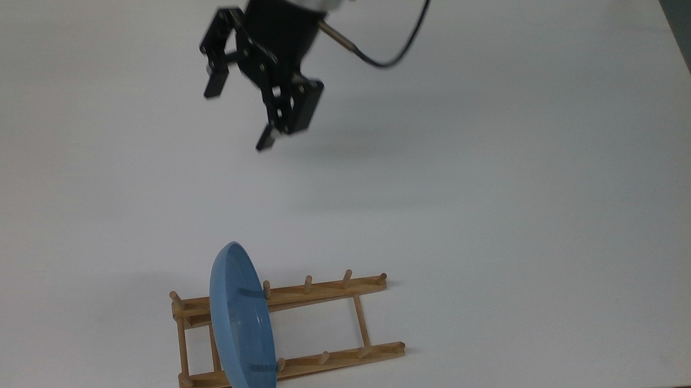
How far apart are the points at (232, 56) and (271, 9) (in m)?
0.09
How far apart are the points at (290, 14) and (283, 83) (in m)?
0.08
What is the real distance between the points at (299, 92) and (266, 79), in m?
0.04
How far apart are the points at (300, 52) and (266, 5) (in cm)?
5.7
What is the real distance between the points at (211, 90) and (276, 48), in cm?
12.9
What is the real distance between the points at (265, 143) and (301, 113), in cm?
6.3
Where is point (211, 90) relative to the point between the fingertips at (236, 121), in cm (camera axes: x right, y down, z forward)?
-2.8, -3.5, 0.2
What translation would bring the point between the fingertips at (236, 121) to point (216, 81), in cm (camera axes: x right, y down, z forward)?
-2.2, -4.4, -0.2
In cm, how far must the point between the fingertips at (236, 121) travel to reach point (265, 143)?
5.2
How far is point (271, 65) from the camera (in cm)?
55.0
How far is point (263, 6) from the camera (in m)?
0.50
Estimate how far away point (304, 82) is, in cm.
53.1
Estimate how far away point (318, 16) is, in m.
0.52
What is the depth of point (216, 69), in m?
0.61
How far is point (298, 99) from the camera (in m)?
0.54
